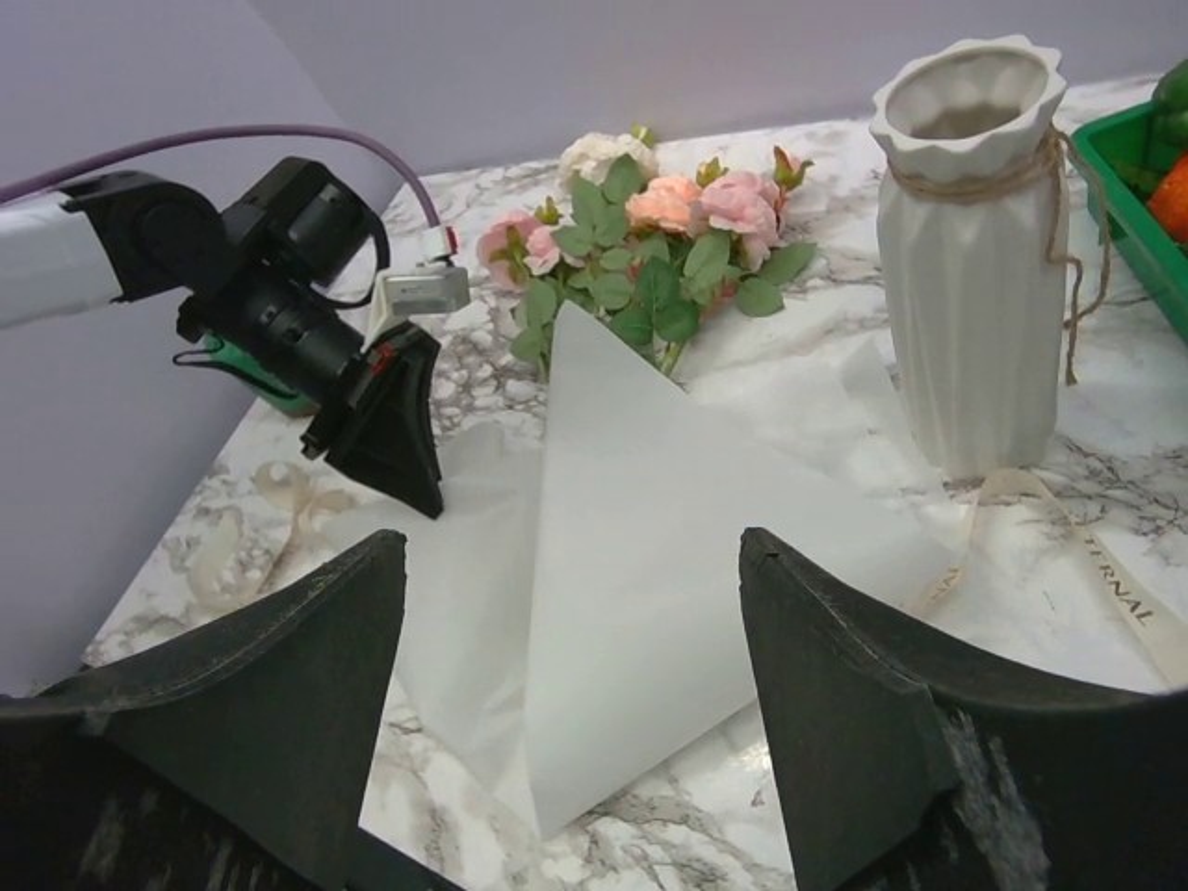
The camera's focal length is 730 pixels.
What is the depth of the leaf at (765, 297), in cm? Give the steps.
Actual size ≈ 3.7 cm
Endpoints: (736, 297), (782, 297)
Size in the image = 782 - 736 = 46 px
Distance = focal length · actual size / size in the image = 730 · 3.7 / 46 = 58.7 cm
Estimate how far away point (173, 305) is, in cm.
79.8
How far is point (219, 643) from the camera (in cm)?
8.9
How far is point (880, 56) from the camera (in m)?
0.64
